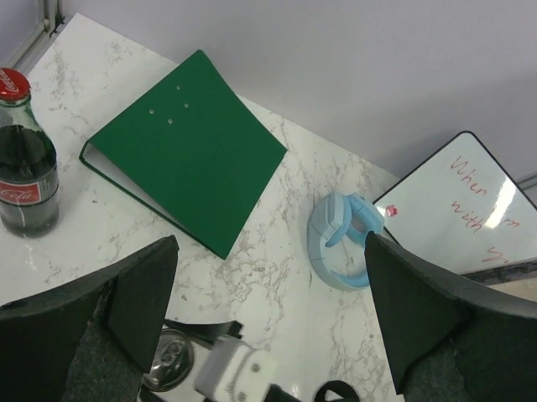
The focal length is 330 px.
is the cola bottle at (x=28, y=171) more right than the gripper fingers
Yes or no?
No
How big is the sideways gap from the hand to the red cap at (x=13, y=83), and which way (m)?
Just about 0.194 m to the left.
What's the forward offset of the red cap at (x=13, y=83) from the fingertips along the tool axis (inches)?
That'd be 5.7 in.
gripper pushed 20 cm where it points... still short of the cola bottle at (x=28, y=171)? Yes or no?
No
